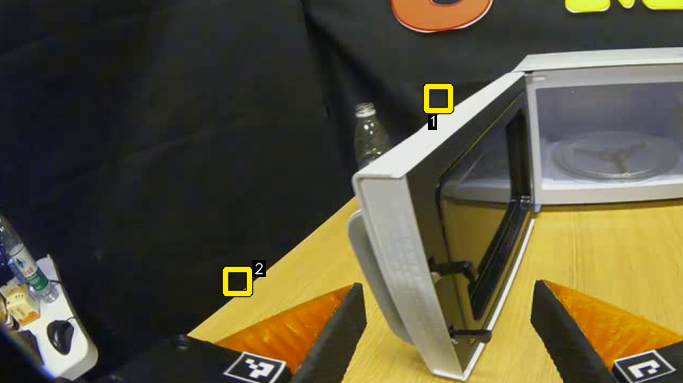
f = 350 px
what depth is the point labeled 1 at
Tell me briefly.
About 77.2 centimeters from the camera.

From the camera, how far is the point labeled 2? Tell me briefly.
About 87.2 centimeters from the camera.

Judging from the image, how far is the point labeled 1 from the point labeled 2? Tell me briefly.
Roughly 74.9 centimeters in a straight line.

